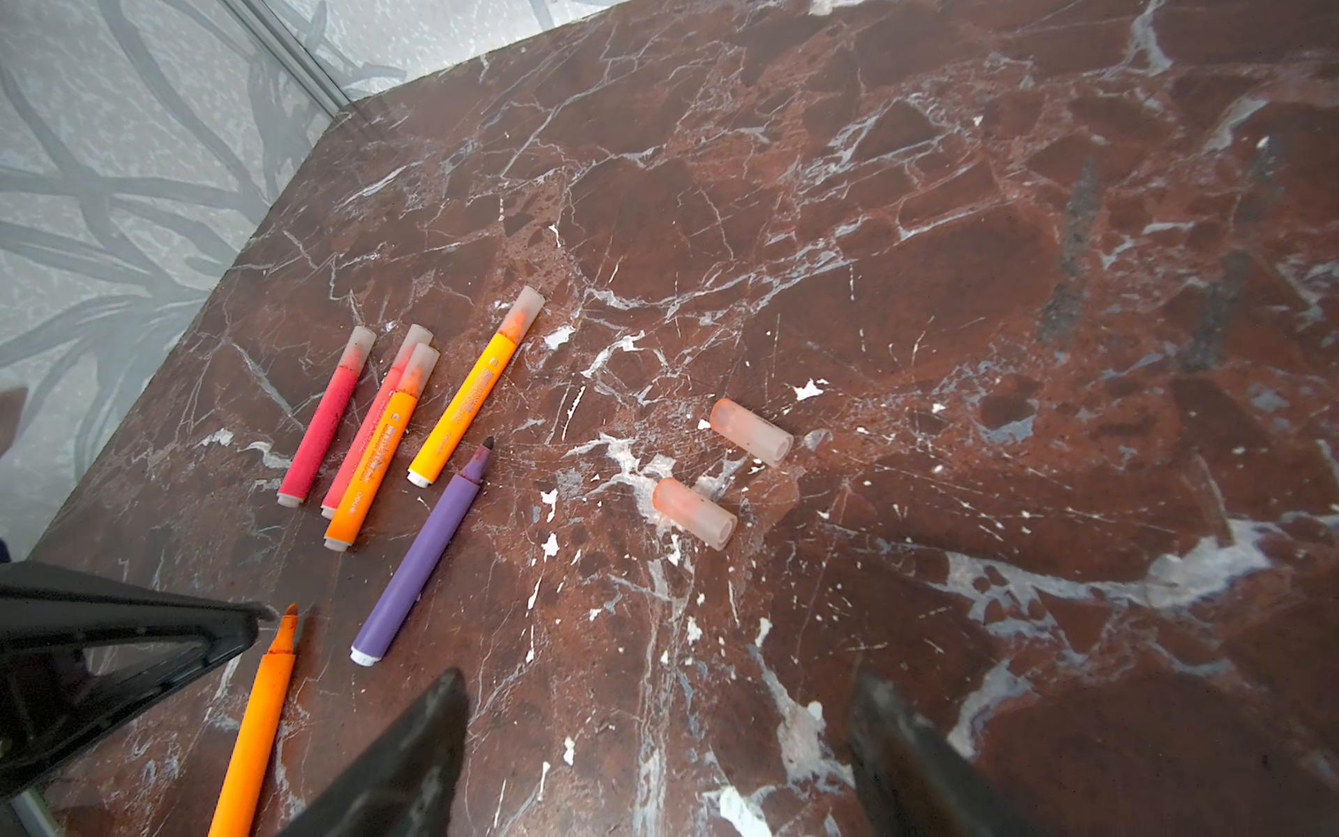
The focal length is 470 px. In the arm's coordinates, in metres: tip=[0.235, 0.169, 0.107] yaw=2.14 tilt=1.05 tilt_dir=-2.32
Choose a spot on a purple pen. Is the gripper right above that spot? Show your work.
Purple pen: at (383, 623)
Going straight down, the gripper lands at: (754, 700)
Gap right in the picture ~ -0.183 m
Gap up in the picture ~ 0.035 m
Picture right, in the arm's axes = (cos(yaw), sin(yaw)) = (cos(2.14), sin(2.14)) = (-0.539, 0.842)
Picture up, in the arm's axes = (-sin(yaw), cos(yaw)) = (-0.842, -0.539)
Move = gap right * picture right + gap up * picture up = -0.183 * (-0.539, 0.842) + 0.035 * (-0.842, -0.539) = (0.069, -0.173) m
Goal = tip + move = (0.235, 0.169) + (0.069, -0.173) = (0.304, -0.004) m
Distance to move = sqrt(0.069**2 + (-0.173)**2) = 0.186 m
Lined up (within 0.02 m)? 0.186 >= 0.02, so no
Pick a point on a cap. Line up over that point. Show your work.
Cap: at (523, 312)
Going straight down, the gripper lands at: (754, 700)
Gap right in the picture ~ -0.122 m
Gap up in the picture ~ 0.206 m
Picture right, in the arm's axes = (cos(yaw), sin(yaw)) = (cos(2.14), sin(2.14)) = (-0.539, 0.842)
Picture up, in the arm's axes = (-sin(yaw), cos(yaw)) = (-0.842, -0.539)
Move = gap right * picture right + gap up * picture up = -0.122 * (-0.539, 0.842) + 0.206 * (-0.842, -0.539) = (-0.108, -0.214) m
Goal = tip + move = (0.235, 0.169) + (-0.108, -0.214) = (0.127, -0.045) m
Distance to move = sqrt((-0.108)**2 + (-0.214)**2) = 0.240 m
Lined up before moving (within 0.02 m)? 0.240 >= 0.02, so no
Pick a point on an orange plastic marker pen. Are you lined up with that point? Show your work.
Orange plastic marker pen: at (425, 469)
Going straight down, the gripper lands at: (754, 700)
Gap right in the picture ~ -0.177 m
Gap up in the picture ~ 0.113 m
Picture right, in the arm's axes = (cos(yaw), sin(yaw)) = (cos(2.14), sin(2.14)) = (-0.539, 0.842)
Picture up, in the arm's axes = (-sin(yaw), cos(yaw)) = (-0.842, -0.539)
Move = gap right * picture right + gap up * picture up = -0.177 * (-0.539, 0.842) + 0.113 * (-0.842, -0.539) = (0.000, -0.210) m
Goal = tip + move = (0.235, 0.169) + (0.000, -0.210) = (0.235, -0.041) m
Distance to move = sqrt(0.000**2 + (-0.210)**2) = 0.210 m
Lined up (within 0.02 m)? 0.210 >= 0.02, so no
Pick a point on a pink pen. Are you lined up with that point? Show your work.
Pink pen: at (300, 478)
Going straight down, the gripper lands at: (754, 700)
Gap right in the picture ~ -0.294 m
Gap up in the picture ~ 0.129 m
Picture right, in the arm's axes = (cos(yaw), sin(yaw)) = (cos(2.14), sin(2.14)) = (-0.539, 0.842)
Picture up, in the arm's axes = (-sin(yaw), cos(yaw)) = (-0.842, -0.539)
Move = gap right * picture right + gap up * picture up = -0.294 * (-0.539, 0.842) + 0.129 * (-0.842, -0.539) = (0.050, -0.317) m
Goal = tip + move = (0.235, 0.169) + (0.050, -0.317) = (0.285, -0.148) m
Distance to move = sqrt(0.050**2 + (-0.317)**2) = 0.321 m
Lined up (within 0.02 m)? 0.321 >= 0.02, so no
